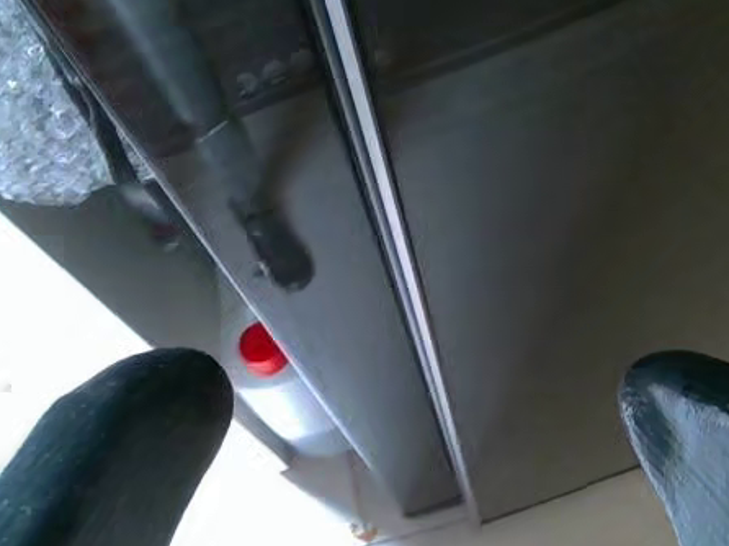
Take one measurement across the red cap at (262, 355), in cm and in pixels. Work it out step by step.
Actual size ≈ 4.9 cm
Edges: (244, 332), (276, 373)
Size in pixels = √((276 - 244)² + (373 - 332)²) = 52 px
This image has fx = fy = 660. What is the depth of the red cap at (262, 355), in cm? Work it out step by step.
Depth = focal length · actual size / size in pixels = 660 · 4.9 / 52 = 62.2 cm
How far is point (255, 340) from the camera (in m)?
0.579
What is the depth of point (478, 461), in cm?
57.8
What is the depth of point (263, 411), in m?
0.667
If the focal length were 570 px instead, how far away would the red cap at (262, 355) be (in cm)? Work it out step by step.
Depth = focal length · actual size / size in pixels = 570 · 4.9 / 52 = 53.7 cm
